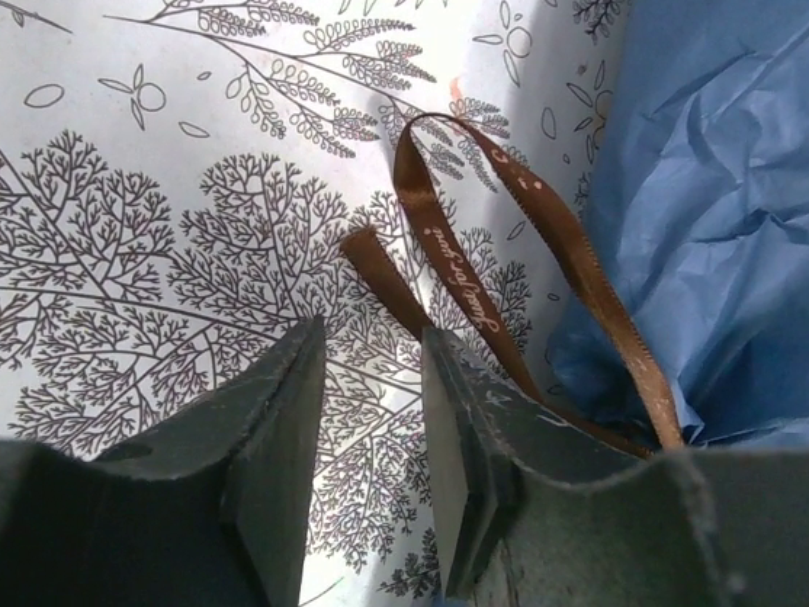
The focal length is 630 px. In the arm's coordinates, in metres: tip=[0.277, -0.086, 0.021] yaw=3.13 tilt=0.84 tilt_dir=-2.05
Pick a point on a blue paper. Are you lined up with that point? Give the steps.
Blue paper: at (792, 214)
Going straight down, the gripper lands at: (352, 332)
Offset right in the image ≈ 0.081 m
Offset up in the image ≈ 0.031 m
Image right, in the arm's axes = (cos(yaw), sin(yaw)) = (cos(3.13), sin(3.13)) = (-1.000, 0.012)
Image up, in the arm's axes = (-sin(yaw), cos(yaw)) = (-0.012, -1.000)
Move = offset right × image right + offset up × image up = 0.081 × (-1.000, 0.012) + 0.031 × (-0.012, -1.000) = (-0.081, -0.030) m
Target = tip + move = (0.277, -0.086) + (-0.081, -0.030) = (0.196, -0.116) m
Distance to move = √((-0.081)² + (-0.030)²) = 0.086 m
Lined up (within 0.02 m)? 0.086 ≥ 0.02, so no
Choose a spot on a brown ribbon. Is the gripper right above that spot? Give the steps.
Brown ribbon: at (557, 222)
Going straight down, the gripper lands at: (352, 332)
Offset right in the image ≈ 0.029 m
Offset up in the image ≈ 0.029 m
Image right, in the arm's axes = (cos(yaw), sin(yaw)) = (cos(3.13), sin(3.13)) = (-1.000, 0.012)
Image up, in the arm's axes = (-sin(yaw), cos(yaw)) = (-0.012, -1.000)
Move = offset right × image right + offset up × image up = 0.029 × (-1.000, 0.012) + 0.029 × (-0.012, -1.000) = (-0.029, -0.029) m
Target = tip + move = (0.277, -0.086) + (-0.029, -0.029) = (0.248, -0.115) m
Distance to move = √((-0.029)² + (-0.029)²) = 0.041 m
Lined up (within 0.02 m)? 0.041 ≥ 0.02, so no
